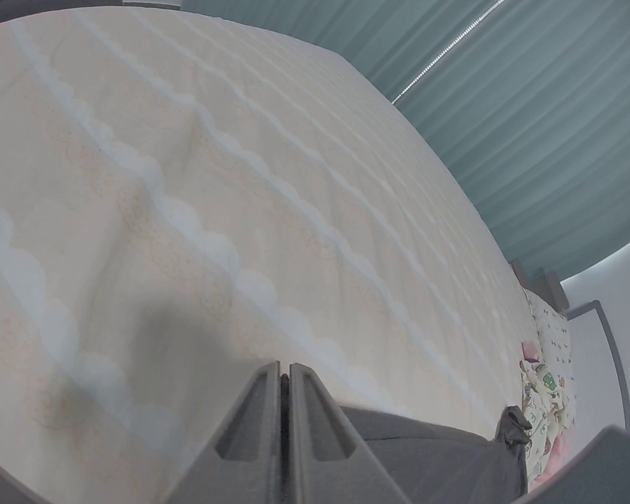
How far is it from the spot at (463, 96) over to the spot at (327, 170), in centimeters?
132.7
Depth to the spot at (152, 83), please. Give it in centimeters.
13.7
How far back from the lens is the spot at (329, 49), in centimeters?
110.5
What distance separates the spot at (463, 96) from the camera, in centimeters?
100.6
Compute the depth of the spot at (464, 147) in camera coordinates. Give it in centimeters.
116.6
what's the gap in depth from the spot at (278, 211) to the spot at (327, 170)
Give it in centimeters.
6.9
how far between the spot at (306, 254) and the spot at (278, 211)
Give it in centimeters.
3.5
